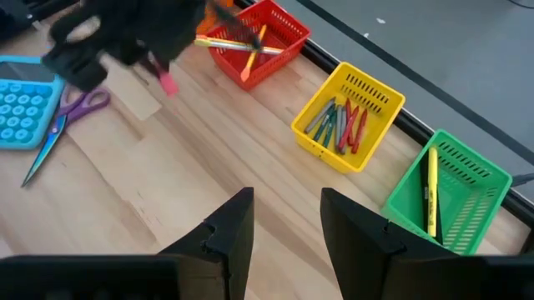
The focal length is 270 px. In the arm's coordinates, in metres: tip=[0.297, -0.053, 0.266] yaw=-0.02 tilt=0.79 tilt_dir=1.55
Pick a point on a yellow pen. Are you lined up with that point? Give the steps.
Yellow pen: pixel (431, 191)
Where the gripper would land if it went straight down: (271, 251)
Offset right in the picture ≈ 0.225 m
Offset up in the picture ≈ 0.079 m
Picture right, in the arm's axes = (cos(yaw), sin(yaw)) = (cos(-0.02), sin(-0.02)) = (1.000, -0.020)
Picture up, in the arm's axes = (-sin(yaw), cos(yaw)) = (0.020, 1.000)
Move = offset right * picture right + offset up * picture up = 0.225 * (1.000, -0.020) + 0.079 * (0.020, 1.000) = (0.227, 0.074) m
Target = tip + move = (0.297, -0.053) + (0.227, 0.074) = (0.524, 0.021) m
Length of the move = sqrt(0.227^2 + 0.074^2) = 0.239 m
Lined up (within 0.02 m)? 0.239 >= 0.02, so no
